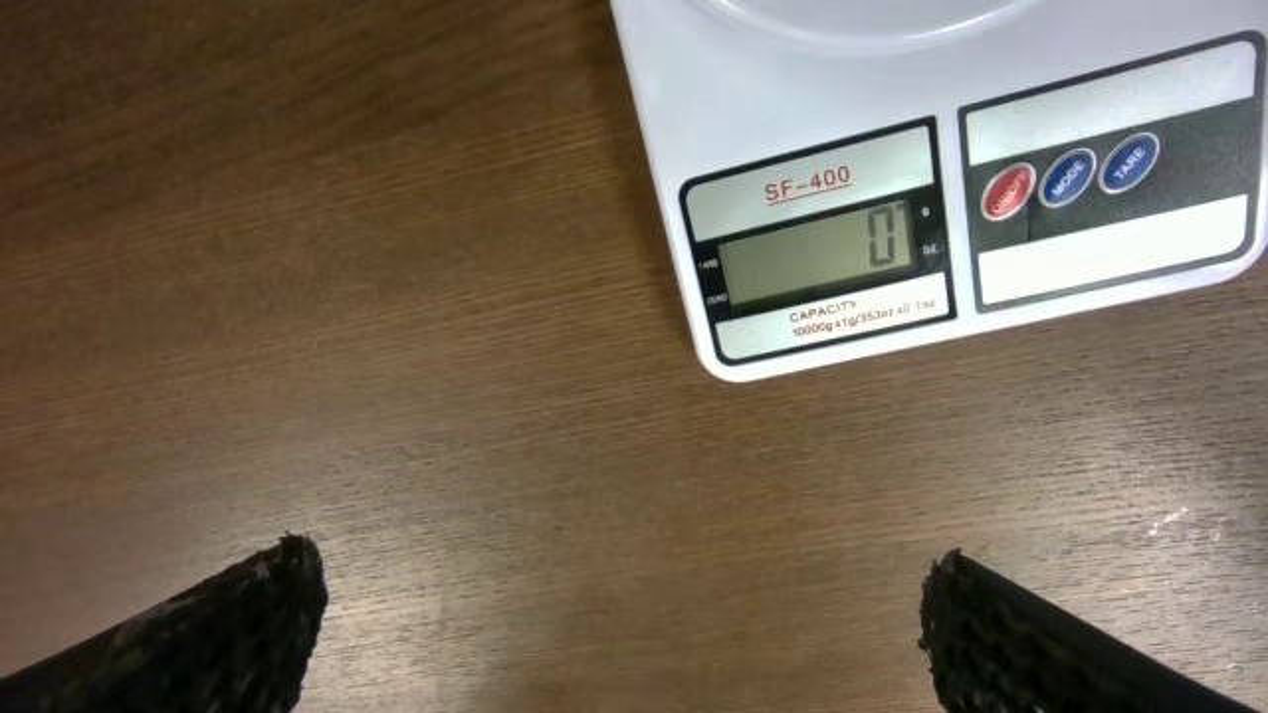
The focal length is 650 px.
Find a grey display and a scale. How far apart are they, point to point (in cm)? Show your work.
Grey display: pixel (839, 248), depth ≈ 17.8 cm
Scale: pixel (953, 169), depth ≈ 16.8 cm
Gap across the image ≈ 3.3 cm
Depth gap = 17.8 - 16.8 = 1.0 cm
Total distance = √(gap across the image² + depth gap²) = √(3.3² + 1.0²) = 3.4 cm
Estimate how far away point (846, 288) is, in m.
0.181
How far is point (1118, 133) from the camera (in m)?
0.161
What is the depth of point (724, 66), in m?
0.165
